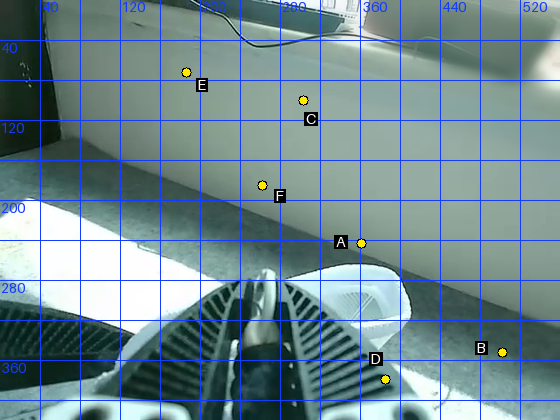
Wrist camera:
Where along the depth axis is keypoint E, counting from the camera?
Around 21.9 inches

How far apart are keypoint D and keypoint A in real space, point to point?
Around 18.6 inches

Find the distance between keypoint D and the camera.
Around 3.3 inches

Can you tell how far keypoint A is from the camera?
Around 21.7 inches

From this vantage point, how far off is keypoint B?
Around 17.4 inches

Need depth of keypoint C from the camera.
Around 19.6 inches

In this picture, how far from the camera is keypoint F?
Around 22.7 inches

